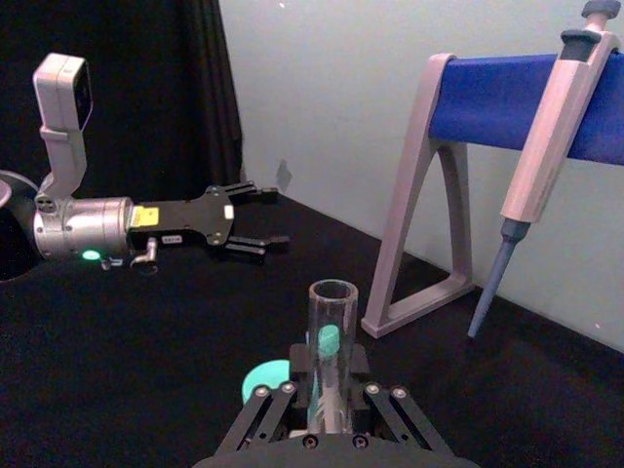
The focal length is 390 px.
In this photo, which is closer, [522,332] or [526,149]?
[526,149]

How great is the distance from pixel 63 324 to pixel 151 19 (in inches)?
27.71

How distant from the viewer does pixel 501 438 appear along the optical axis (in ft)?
0.953

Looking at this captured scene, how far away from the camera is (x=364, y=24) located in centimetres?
54.1

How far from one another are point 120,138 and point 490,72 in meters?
0.803

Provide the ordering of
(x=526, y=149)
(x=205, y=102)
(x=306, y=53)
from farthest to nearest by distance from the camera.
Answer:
(x=205, y=102) > (x=306, y=53) > (x=526, y=149)

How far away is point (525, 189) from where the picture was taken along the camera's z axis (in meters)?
0.250

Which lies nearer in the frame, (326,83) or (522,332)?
(522,332)

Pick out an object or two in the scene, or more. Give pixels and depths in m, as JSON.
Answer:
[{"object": "test tube", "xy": [332, 323], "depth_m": 0.132}]

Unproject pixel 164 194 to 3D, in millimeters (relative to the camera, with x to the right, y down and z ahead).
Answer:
(-360, -99, 948)

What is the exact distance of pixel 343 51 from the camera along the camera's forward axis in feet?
1.935

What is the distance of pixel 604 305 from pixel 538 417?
151 millimetres

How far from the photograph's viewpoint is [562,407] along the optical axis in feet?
1.027

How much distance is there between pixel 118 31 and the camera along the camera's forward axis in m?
0.808

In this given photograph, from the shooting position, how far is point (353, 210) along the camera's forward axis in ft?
2.225

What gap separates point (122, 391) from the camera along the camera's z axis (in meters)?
0.342

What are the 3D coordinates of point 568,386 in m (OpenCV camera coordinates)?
(0.226, 0.133, 0.332)

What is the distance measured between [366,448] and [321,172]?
0.655 meters
